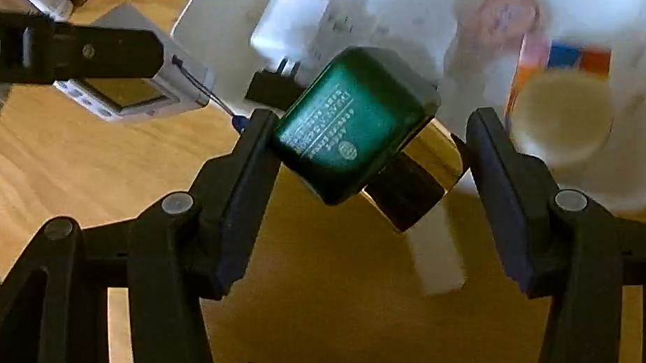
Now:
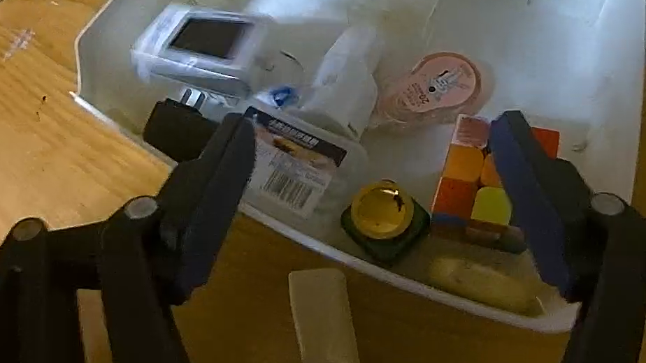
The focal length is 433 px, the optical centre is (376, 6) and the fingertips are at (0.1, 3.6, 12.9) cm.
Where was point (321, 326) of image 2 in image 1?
[431, 248]
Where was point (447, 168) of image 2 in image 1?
[515, 92]
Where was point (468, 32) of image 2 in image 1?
out of view
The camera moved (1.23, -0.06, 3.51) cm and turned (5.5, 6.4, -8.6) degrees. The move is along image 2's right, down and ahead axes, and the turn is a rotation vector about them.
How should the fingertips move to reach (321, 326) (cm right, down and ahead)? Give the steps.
Match in image 1: (431, 248)
Lens distortion: too large to triangulate
Estimated depth: about 15.5 cm
Right of the camera: about -2.5 cm
Down from the camera: about 14.5 cm
Offset = (right, down, depth) - fingertips = (-2.5, 14.5, 15.5) - (0.1, 3.6, 12.9) = (-2.6, 10.9, 2.6) cm
Between the fingers? no
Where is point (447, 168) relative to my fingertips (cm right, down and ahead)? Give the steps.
Match in image 1: (515, 92)
Lens distortion: too large to triangulate
Estimated depth: about 19.0 cm
Right of the camera: about 3.3 cm
Down from the camera: about 7.6 cm
Offset = (right, down, depth) - fingertips = (3.3, 7.6, 19.0) - (0.1, 3.6, 12.9) = (3.2, 4.0, 6.1) cm
Between the fingers? no
